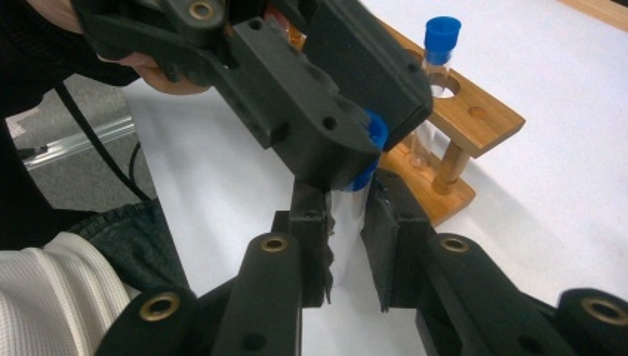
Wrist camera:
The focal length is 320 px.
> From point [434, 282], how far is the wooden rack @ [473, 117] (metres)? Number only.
0.130
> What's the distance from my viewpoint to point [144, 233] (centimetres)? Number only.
28.8
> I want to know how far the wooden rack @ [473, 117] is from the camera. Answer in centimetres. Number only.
16.9
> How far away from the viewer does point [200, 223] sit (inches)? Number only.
9.3
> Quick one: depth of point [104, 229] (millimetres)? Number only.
290
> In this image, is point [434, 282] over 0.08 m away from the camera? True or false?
false
